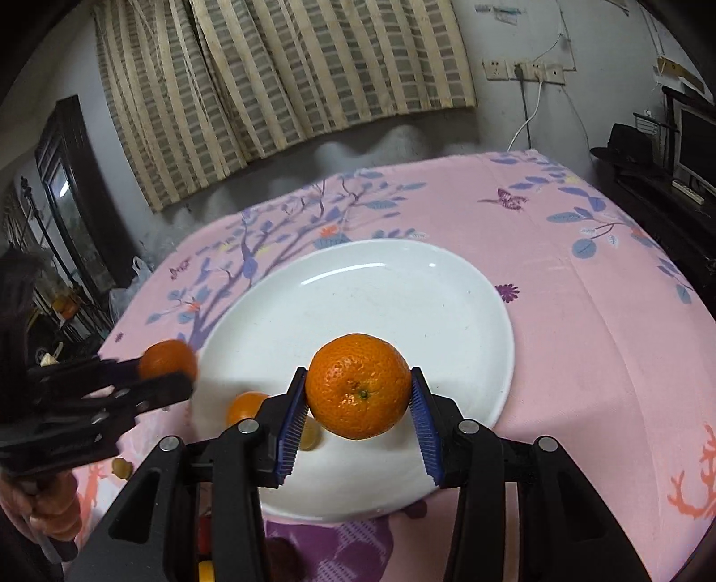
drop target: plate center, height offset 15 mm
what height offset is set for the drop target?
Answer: The height offset is 15 mm.
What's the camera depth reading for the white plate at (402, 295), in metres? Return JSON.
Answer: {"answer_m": 0.244}
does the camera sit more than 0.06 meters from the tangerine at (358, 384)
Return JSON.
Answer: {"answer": true}
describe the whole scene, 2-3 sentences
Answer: Two black grippers each have an orange fruit, one in the center of the view and one at the left with a hand on it. A white plate with small round items on it sits on a pink cloth printed with branches and leaves. Behind it are striped curtains, a wall with power outlets, and a dark desk with a screen on the right.
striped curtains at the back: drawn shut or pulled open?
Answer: drawn shut
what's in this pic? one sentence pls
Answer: A black gripper holds an orange citrus fruit in front of a white plate on a table with a pink patterned cloth.
